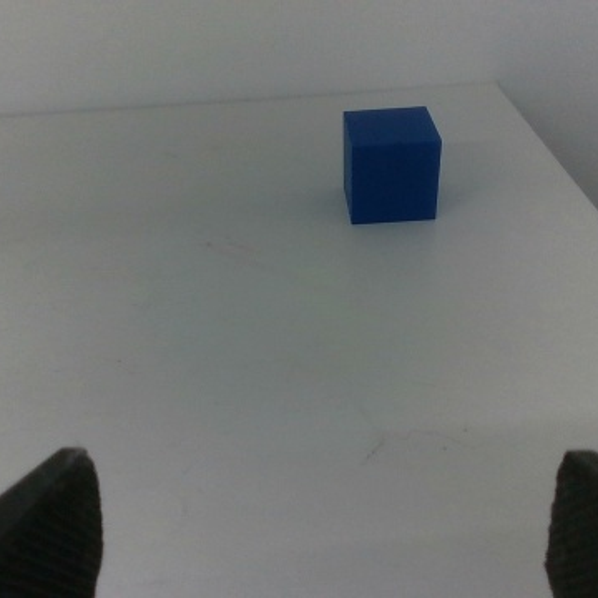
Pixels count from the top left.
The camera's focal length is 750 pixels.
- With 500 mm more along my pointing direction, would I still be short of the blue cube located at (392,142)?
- no
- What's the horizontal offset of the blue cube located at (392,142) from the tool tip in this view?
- 2.1 in to the right
